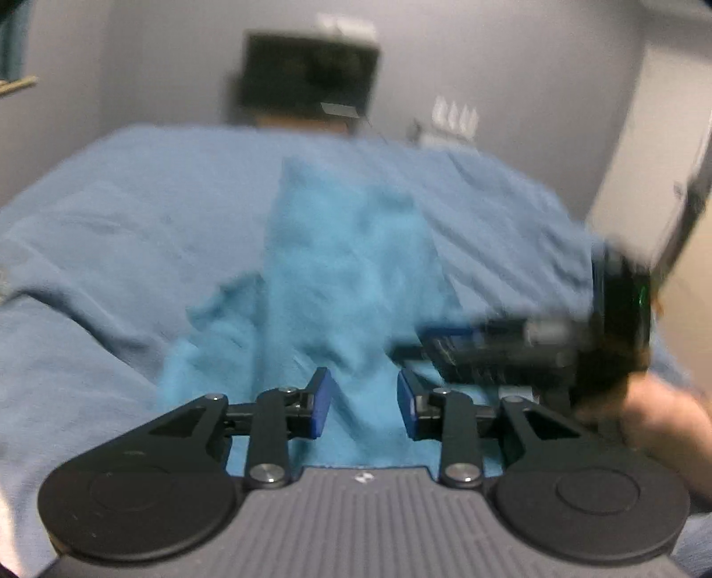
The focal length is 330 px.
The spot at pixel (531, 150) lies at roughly 214 cm from the camera.
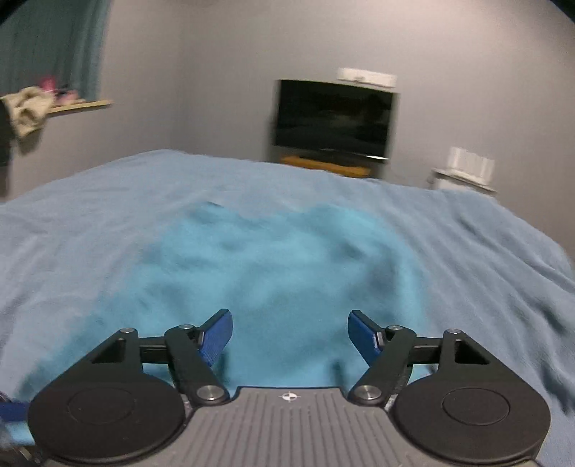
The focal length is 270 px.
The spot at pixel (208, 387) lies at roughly 6 cm from the camera.
